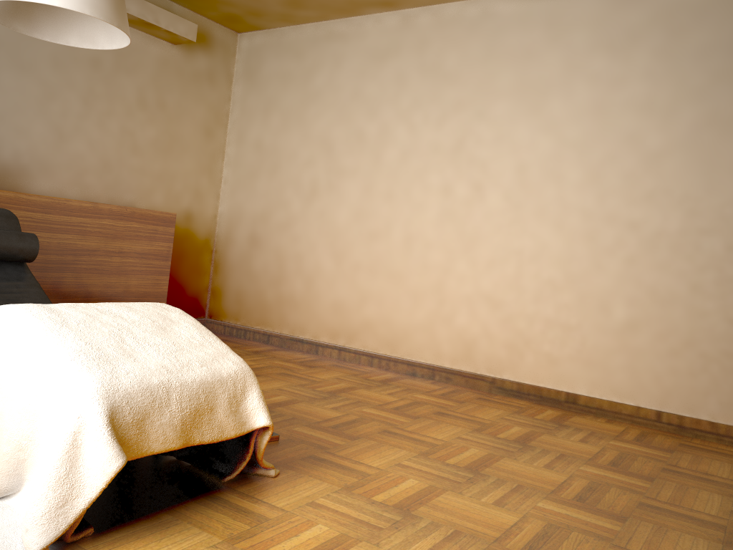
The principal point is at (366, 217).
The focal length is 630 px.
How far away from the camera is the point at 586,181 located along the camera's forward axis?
362cm

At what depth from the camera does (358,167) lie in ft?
14.7

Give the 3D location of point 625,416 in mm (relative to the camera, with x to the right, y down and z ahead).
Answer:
(1382, 1059, 3377)

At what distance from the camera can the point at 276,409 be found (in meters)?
2.93

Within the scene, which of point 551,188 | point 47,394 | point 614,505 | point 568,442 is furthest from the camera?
point 551,188

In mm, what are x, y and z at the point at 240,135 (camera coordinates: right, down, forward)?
(-1033, -673, 5167)

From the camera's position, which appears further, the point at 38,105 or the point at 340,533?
the point at 38,105

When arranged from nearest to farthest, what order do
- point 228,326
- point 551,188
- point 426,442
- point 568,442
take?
point 426,442
point 568,442
point 551,188
point 228,326

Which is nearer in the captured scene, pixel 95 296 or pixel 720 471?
pixel 720 471

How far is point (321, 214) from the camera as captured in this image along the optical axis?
4.63m

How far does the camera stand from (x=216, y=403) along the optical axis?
1.84 meters

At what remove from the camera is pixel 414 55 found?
4327mm

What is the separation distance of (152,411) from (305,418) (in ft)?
4.14

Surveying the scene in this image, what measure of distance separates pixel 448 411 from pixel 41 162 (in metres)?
2.89

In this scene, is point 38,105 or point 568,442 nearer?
point 568,442

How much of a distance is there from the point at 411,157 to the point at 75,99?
7.35 feet

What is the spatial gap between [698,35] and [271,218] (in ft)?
10.1

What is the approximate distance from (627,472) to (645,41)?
90.2 inches

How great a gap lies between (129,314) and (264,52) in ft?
11.5

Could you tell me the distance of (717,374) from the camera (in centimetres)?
317

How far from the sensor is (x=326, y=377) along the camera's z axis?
149 inches

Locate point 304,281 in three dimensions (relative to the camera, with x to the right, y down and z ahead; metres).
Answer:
(-0.46, 0.46, 4.65)

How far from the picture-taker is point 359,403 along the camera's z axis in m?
3.20
